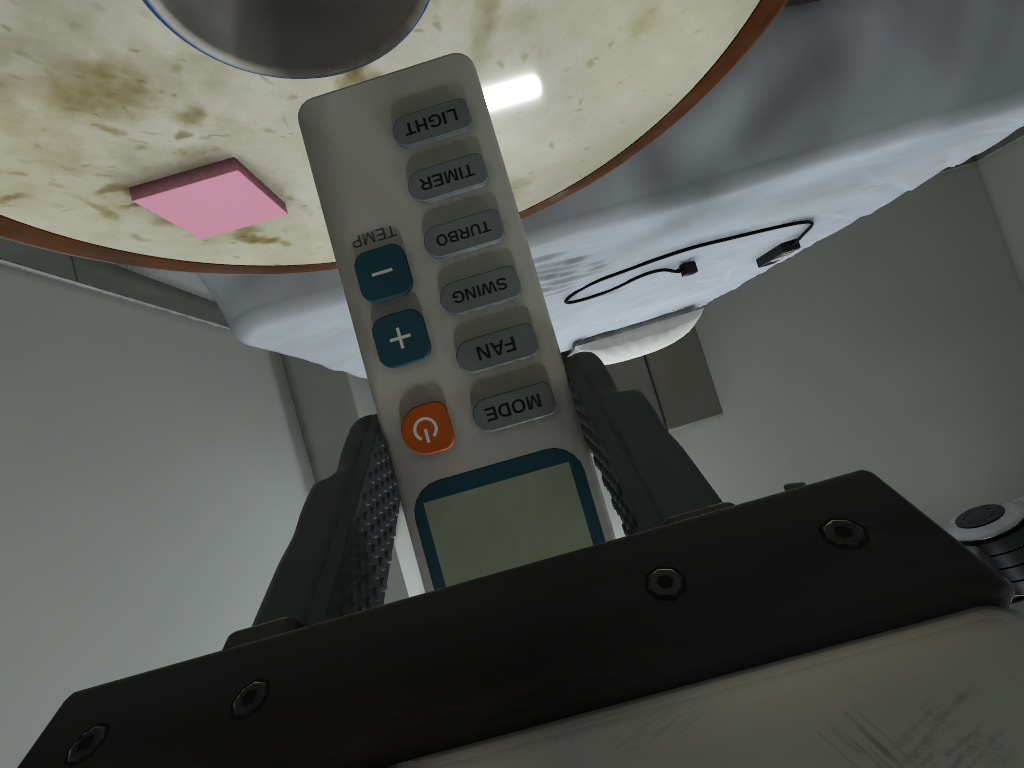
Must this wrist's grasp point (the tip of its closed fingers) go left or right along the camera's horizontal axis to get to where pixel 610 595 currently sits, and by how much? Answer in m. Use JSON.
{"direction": "right", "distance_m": 0.021}

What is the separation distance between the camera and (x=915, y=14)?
0.789 meters

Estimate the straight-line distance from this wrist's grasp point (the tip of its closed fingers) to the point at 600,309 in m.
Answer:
1.521

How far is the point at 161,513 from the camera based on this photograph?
1.326m

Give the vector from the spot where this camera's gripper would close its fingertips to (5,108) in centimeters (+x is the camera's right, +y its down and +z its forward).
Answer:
(-25.2, -15.1, 10.3)

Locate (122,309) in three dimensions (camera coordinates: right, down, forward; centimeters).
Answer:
(-110.9, -21.2, 140.6)

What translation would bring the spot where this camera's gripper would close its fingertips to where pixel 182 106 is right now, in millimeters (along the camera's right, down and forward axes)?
(-182, -170, 135)

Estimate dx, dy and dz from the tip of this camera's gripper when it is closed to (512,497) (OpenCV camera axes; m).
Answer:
(0.010, 0.023, -0.016)

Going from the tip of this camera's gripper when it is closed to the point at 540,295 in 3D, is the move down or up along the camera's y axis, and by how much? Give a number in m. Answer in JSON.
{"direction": "up", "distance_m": 0.034}

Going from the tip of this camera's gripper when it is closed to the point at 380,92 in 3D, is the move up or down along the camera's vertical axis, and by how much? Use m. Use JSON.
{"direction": "up", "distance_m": 0.094}

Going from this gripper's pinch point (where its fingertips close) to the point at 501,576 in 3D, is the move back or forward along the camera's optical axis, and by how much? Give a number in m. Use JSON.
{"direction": "back", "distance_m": 0.088}

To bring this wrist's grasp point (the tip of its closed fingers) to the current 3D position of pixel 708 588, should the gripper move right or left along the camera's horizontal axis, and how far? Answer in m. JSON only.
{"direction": "right", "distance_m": 0.031}

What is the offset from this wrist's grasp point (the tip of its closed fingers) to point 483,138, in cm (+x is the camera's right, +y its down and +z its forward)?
(0.1, -7.9, -1.0)

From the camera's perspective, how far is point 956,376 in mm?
2823

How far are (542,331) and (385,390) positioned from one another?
47 millimetres

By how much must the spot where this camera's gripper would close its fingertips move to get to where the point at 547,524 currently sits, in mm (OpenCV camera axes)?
(19, 30, -17)

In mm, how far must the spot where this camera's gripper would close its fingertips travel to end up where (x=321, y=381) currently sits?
2349

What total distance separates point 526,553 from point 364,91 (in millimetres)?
141

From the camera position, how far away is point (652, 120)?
0.463 m

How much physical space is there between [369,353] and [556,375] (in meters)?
0.053
